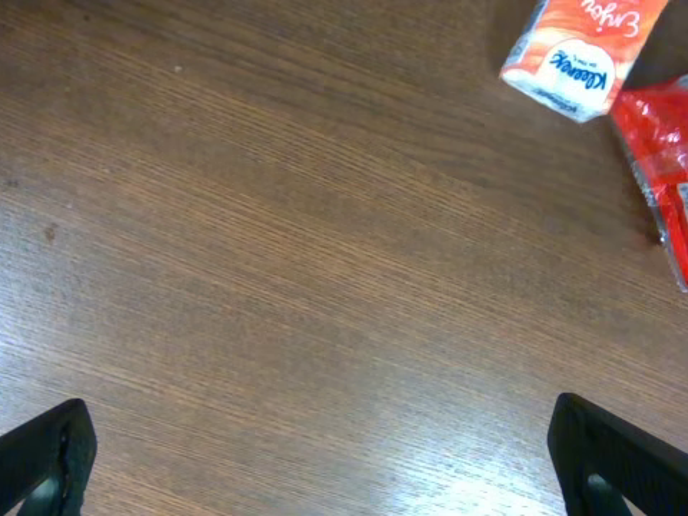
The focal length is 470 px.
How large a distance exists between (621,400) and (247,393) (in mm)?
224

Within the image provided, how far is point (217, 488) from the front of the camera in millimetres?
265

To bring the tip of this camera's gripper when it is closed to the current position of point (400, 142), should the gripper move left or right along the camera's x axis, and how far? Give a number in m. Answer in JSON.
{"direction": "right", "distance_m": 0.036}

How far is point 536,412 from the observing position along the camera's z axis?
0.919 feet

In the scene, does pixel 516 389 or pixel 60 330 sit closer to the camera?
pixel 60 330

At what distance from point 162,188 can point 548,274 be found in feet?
0.728

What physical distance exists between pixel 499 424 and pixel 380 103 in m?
0.198

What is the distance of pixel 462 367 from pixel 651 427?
4.99 inches

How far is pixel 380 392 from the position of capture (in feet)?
0.883

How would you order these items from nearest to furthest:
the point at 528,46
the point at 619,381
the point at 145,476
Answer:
the point at 528,46 < the point at 145,476 < the point at 619,381

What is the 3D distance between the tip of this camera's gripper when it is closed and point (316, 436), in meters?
0.186

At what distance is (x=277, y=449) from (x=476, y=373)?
0.124 m

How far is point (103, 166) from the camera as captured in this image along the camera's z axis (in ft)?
0.793

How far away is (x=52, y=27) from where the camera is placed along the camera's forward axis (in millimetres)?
233

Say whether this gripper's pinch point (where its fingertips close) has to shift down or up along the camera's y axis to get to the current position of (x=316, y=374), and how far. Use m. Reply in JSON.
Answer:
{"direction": "down", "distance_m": 0.032}

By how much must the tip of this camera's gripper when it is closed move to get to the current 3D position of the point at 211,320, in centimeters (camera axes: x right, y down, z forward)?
(-6.9, 0.1, 16.0)

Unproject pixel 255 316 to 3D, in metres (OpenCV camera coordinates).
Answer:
(-0.049, 0.032, 0.258)

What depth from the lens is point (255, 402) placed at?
26.2cm

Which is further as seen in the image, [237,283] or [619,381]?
[619,381]

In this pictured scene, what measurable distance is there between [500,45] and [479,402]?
202 mm

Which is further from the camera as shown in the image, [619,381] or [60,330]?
[619,381]

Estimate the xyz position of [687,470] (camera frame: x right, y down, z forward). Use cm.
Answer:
(4.8, 3.0, 6.7)

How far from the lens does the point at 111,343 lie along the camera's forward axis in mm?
251

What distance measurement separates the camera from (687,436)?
0.292 meters

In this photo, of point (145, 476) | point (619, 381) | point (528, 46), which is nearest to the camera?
point (528, 46)

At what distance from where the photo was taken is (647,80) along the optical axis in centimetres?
26.8

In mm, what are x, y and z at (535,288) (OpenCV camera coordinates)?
(110, 18, 273)
